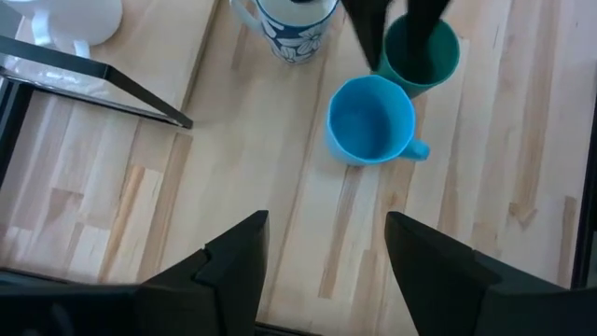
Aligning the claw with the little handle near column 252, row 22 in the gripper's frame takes 6.6 centimeters left and 9.6 centimeters up.
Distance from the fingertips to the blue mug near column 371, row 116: 28.8 centimeters.
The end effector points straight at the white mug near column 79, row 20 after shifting 22.6 centimeters left and 9.4 centimeters up.
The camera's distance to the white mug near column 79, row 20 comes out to 29.0 centimeters.
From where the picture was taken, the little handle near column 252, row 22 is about 33.6 centimeters away.
